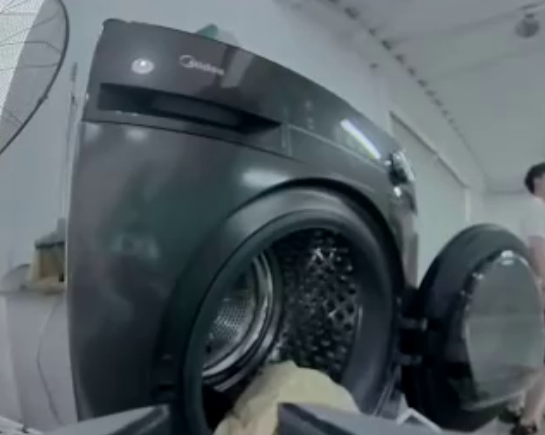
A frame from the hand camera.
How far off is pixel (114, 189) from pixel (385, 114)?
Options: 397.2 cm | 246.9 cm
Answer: 246.9 cm
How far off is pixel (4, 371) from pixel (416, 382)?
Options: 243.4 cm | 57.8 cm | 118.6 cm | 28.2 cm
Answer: 118.6 cm
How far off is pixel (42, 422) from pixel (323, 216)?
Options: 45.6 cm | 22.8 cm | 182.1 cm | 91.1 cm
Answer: 91.1 cm
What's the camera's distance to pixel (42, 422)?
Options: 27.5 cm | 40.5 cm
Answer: 40.5 cm
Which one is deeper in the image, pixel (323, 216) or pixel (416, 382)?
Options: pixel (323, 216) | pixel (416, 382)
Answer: pixel (416, 382)
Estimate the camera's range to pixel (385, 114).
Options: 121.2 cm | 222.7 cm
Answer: 222.7 cm
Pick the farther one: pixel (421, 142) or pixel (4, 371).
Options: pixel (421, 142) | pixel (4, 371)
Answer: pixel (421, 142)
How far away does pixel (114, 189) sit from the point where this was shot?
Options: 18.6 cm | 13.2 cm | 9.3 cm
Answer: 18.6 cm
